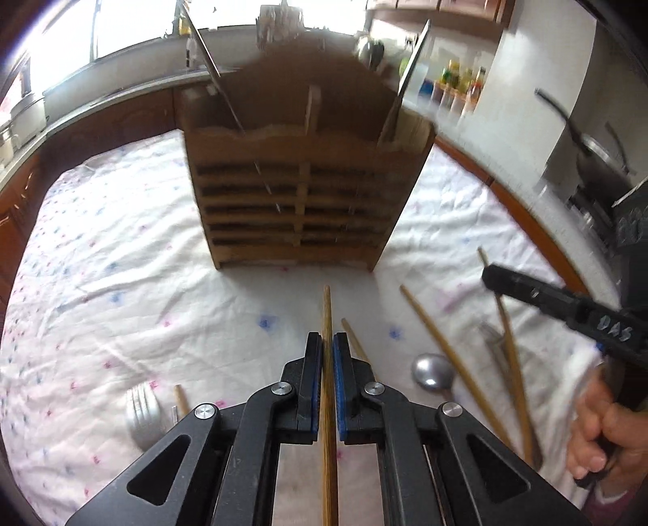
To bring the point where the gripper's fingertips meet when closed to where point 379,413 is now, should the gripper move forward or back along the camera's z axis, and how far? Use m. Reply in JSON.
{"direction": "back", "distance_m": 0.062}

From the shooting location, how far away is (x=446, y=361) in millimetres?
167

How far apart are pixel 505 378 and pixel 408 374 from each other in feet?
0.320

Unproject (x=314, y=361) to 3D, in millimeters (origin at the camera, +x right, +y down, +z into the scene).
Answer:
(-4, 36, 93)

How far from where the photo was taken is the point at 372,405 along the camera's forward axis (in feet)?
0.232

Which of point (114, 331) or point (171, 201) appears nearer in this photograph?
point (114, 331)

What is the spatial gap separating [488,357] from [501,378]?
0.024m

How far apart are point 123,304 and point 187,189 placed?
6.55 inches

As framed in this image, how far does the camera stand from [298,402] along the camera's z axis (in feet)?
0.236

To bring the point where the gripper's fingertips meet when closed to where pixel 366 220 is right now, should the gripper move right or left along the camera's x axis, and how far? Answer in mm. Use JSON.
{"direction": "right", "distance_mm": 31}

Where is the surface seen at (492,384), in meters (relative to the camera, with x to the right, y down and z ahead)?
(0.138, 0.097, 0.161)

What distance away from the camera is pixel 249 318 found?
18.2 cm

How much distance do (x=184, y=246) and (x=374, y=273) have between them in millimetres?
180

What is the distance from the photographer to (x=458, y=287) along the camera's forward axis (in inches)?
8.55

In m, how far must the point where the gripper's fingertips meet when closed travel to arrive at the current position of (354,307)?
0.070

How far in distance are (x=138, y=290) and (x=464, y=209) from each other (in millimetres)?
381

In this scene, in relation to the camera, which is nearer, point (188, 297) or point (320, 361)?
point (320, 361)

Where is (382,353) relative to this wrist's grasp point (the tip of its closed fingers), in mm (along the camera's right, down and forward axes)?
(42, 28, 44)

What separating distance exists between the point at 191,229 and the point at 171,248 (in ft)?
0.098

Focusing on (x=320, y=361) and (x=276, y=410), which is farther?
(x=320, y=361)

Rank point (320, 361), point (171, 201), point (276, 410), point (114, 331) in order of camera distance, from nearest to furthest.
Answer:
point (276, 410) → point (320, 361) → point (114, 331) → point (171, 201)

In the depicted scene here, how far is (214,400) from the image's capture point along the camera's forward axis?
140mm

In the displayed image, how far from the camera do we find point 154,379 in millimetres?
140

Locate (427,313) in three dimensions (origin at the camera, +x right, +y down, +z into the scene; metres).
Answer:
(0.085, 0.038, 0.197)

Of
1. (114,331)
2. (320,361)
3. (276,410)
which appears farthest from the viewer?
(114,331)

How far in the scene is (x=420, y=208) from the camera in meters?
0.285

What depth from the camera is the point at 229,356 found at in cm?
16.2
